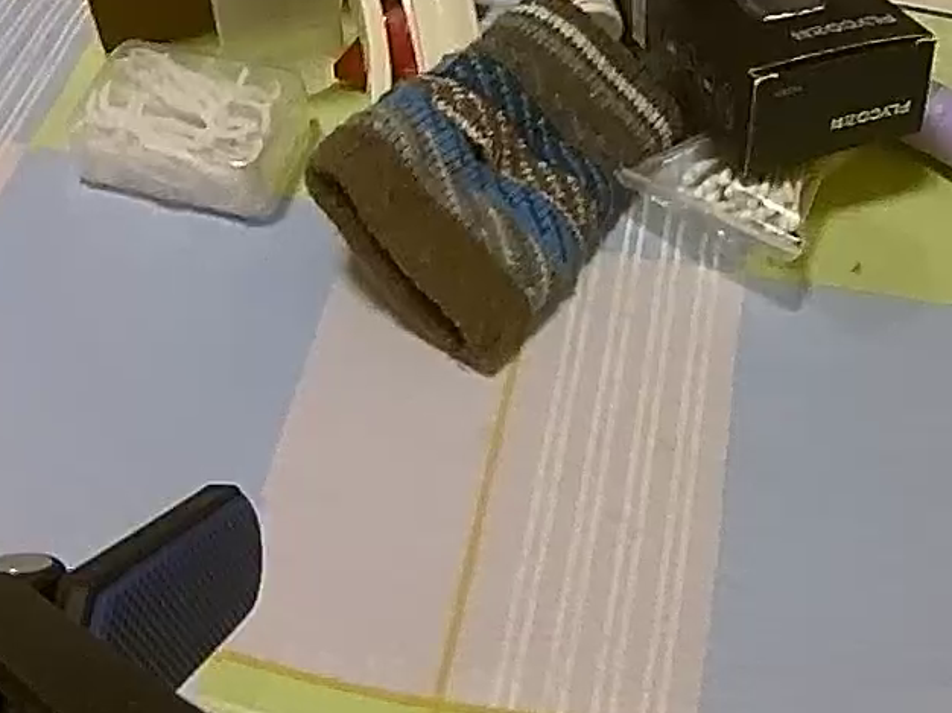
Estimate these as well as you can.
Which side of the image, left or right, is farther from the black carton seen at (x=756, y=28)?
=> left
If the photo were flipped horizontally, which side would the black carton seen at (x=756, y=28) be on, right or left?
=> left
